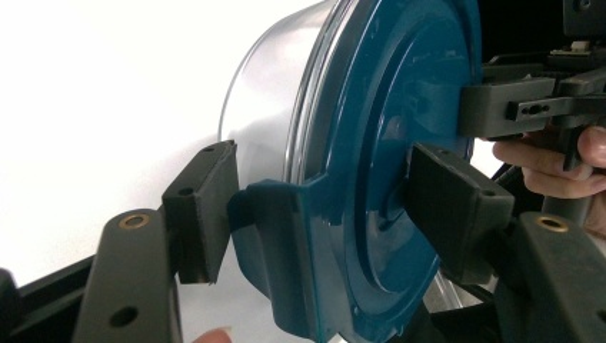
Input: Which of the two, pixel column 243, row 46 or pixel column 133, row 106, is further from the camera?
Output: pixel column 243, row 46
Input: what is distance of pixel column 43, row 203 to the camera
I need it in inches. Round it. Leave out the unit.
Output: 5
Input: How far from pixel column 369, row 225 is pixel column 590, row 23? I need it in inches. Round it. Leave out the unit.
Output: 8
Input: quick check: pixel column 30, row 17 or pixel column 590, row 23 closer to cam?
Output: pixel column 30, row 17
